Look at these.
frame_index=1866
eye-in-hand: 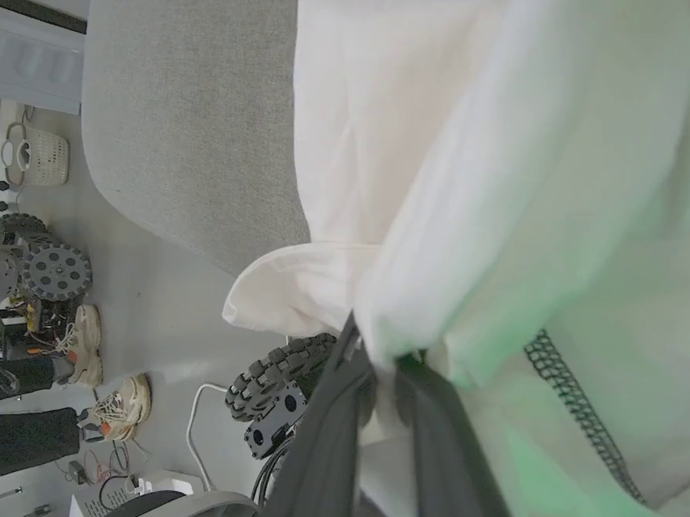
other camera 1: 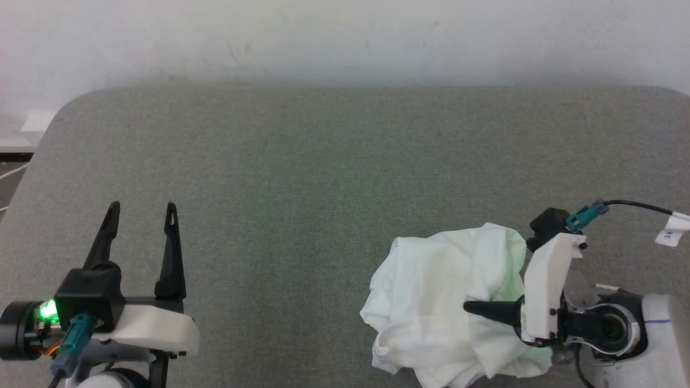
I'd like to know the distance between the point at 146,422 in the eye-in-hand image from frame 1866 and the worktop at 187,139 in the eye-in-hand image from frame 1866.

1.146m.

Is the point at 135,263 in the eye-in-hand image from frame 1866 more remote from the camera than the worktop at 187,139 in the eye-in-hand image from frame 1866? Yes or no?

Yes.

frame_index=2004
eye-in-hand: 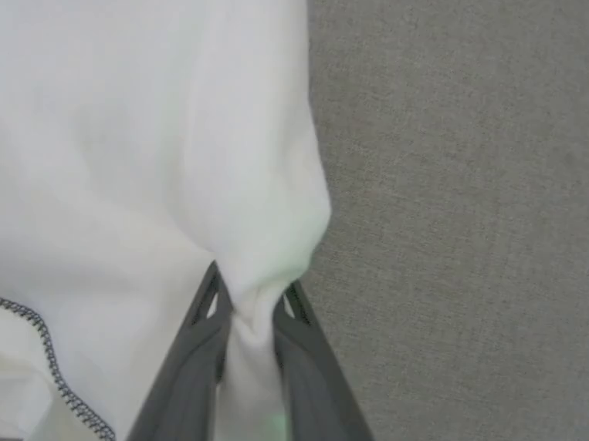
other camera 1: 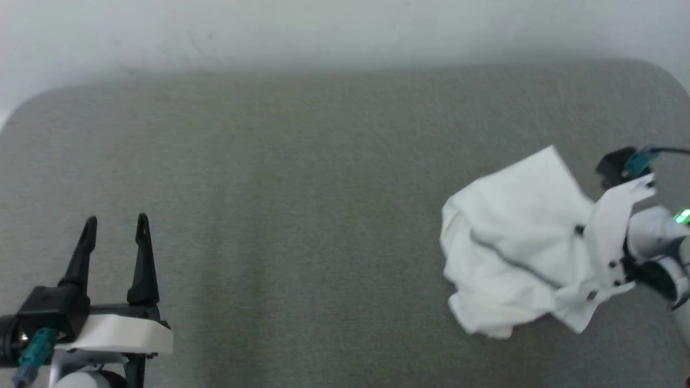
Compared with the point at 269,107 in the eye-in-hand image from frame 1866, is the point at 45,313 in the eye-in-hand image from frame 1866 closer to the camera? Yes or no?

No.

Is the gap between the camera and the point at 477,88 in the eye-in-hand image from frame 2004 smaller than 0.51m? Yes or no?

Yes.

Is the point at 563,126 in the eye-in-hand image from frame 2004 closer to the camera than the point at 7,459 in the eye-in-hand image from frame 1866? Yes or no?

Yes.

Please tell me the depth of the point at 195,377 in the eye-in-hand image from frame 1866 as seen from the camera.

1.018m.

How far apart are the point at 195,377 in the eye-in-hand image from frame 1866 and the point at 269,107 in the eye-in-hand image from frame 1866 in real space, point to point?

0.933m.

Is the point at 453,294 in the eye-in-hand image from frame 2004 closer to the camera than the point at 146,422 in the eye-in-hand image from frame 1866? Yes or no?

Yes.

